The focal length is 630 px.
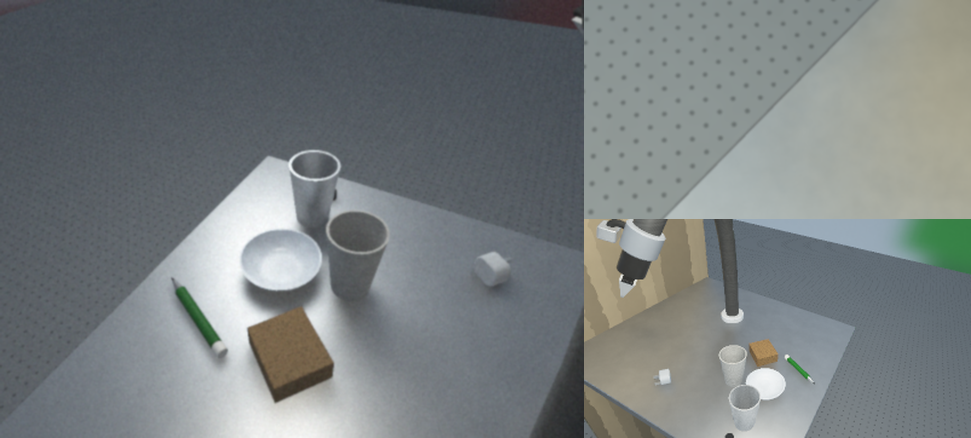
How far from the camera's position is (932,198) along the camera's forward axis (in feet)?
1.406

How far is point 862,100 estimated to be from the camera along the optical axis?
0.453m

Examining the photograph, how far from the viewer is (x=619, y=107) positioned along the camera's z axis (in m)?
1.418

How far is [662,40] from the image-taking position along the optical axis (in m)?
1.486

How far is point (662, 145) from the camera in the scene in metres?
1.389

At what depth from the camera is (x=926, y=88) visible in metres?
0.459
